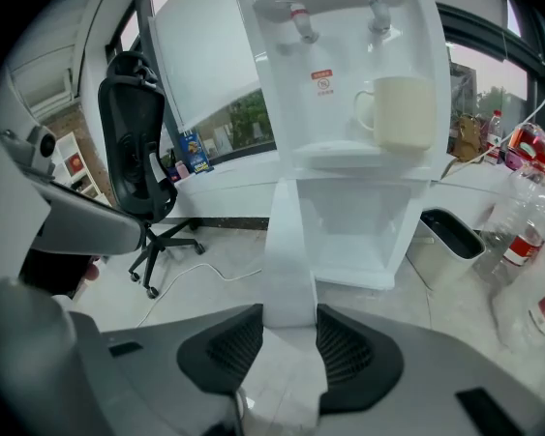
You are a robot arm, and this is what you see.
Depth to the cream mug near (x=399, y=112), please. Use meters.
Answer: 0.112 meters
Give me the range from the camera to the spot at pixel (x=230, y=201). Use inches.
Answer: 33.3 inches
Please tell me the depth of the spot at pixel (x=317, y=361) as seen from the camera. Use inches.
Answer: 11.2 inches
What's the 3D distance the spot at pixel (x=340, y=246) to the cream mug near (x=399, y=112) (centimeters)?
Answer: 46.8 centimeters
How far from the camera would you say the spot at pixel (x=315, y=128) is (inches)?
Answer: 9.4 inches
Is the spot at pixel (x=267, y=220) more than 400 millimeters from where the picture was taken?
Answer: yes
